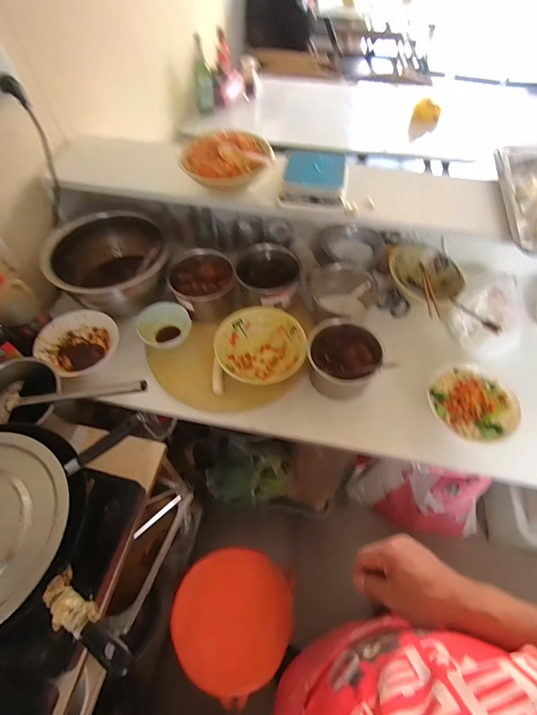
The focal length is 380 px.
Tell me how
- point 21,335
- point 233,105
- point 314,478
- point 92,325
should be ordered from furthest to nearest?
point 233,105 → point 314,478 → point 92,325 → point 21,335

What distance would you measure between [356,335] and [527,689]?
2.025ft

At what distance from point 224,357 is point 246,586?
1.682 ft

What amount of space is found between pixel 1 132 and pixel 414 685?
1.094m

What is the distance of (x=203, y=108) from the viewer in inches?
55.80

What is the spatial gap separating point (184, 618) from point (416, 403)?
0.689m

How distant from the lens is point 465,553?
125.6 centimetres

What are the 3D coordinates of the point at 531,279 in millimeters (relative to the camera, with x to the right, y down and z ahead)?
(677, -202, 971)

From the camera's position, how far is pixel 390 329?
90.7 centimetres

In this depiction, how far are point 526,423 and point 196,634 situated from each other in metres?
0.843

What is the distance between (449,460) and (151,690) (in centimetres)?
89.2

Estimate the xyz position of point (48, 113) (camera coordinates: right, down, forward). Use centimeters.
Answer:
(-47.9, -53.1, 81.9)

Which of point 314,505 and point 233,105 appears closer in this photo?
point 314,505

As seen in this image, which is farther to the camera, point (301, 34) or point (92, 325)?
point (301, 34)

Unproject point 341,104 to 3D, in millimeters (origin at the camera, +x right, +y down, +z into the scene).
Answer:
(381, -1325, 1969)

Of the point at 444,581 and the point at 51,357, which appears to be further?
the point at 51,357

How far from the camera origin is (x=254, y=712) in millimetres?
969

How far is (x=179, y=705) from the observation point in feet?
3.013

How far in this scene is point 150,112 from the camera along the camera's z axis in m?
1.235

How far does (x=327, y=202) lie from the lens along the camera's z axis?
29.88 inches

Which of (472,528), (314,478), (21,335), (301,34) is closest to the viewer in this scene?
(21,335)

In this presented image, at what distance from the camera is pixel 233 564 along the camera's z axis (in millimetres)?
850

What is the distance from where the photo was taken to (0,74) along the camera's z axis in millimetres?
676
